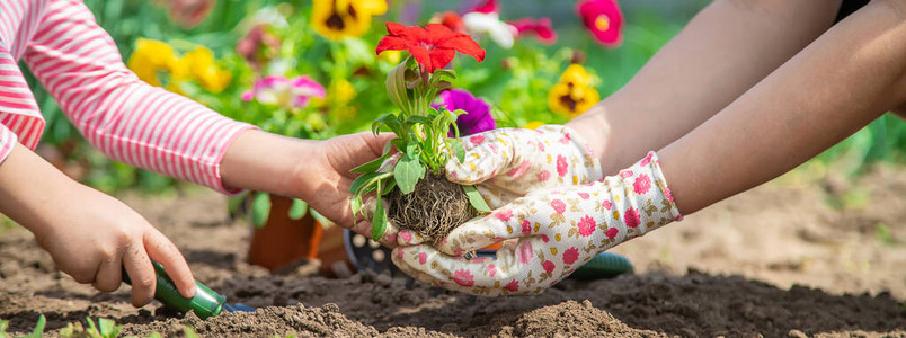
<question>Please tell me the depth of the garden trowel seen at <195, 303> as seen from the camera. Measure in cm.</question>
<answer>94 cm.</answer>
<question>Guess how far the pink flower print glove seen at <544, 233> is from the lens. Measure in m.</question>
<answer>0.94 m.</answer>
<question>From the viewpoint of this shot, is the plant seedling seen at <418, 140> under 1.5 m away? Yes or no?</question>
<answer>Yes.</answer>
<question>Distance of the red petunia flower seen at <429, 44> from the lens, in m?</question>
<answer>0.90 m.</answer>
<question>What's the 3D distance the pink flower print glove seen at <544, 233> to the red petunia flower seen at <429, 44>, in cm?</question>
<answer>17 cm.</answer>
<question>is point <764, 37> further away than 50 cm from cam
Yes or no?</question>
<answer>Yes.</answer>
